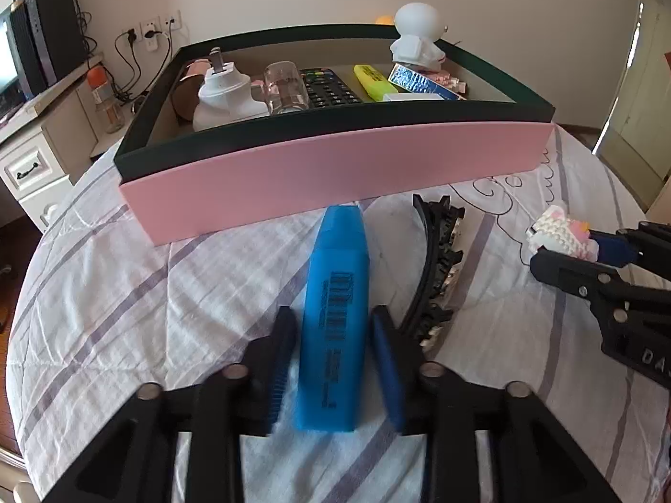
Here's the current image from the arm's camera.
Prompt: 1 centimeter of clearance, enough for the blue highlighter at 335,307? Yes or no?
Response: No.

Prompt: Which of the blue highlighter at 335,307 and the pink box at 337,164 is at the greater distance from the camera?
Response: pink box

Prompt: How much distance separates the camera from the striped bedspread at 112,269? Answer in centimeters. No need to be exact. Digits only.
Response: 13

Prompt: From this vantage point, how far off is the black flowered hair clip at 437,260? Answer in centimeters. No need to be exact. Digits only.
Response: 13

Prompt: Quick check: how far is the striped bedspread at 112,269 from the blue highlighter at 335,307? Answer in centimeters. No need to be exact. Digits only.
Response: 13

